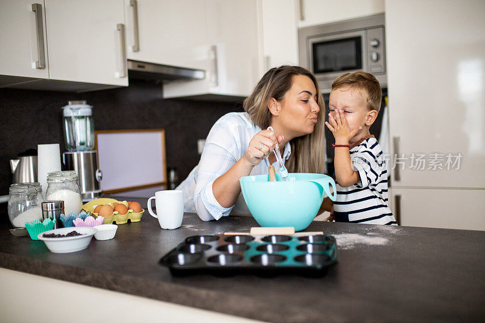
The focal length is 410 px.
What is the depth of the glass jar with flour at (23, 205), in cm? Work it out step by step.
Opposite edges: (25, 183), (25, 227)
Real size: about 13.3 cm
Size in pixels = 227 - 183 = 44 px
Depth = focal length * real size / size in pixels = 410 * 13.3 / 44 = 123.9 cm
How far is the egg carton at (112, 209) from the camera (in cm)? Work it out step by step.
Opposite edges: (82, 207), (142, 216)
Real size: about 18.7 cm
Size in pixels = sqrt((142 - 82)^2 + (216 - 207)^2) = 61 px
Depth = focal length * real size / size in pixels = 410 * 18.7 / 61 = 125.7 cm
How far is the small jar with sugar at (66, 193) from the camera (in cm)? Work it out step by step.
Opposite edges: (65, 171), (65, 214)
Real size: about 13.5 cm
Size in pixels = 214 - 171 = 43 px
Depth = focal length * real size / size in pixels = 410 * 13.5 / 43 = 128.7 cm
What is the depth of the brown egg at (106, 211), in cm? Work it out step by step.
Opposite edges: (98, 211), (113, 211)
Real size: about 4.5 cm
Size in pixels = 113 - 98 = 15 px
Depth = focal length * real size / size in pixels = 410 * 4.5 / 15 = 123.0 cm
